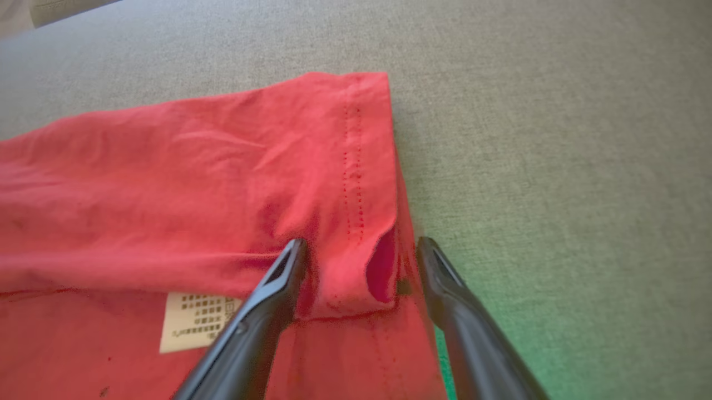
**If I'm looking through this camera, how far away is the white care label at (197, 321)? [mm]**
around 101 mm

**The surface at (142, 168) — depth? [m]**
around 0.13 m

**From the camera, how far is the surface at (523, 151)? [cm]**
around 12 cm

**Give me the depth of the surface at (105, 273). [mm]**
around 106 mm

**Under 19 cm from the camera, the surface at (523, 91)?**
yes

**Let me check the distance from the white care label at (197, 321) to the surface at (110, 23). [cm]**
around 24 cm

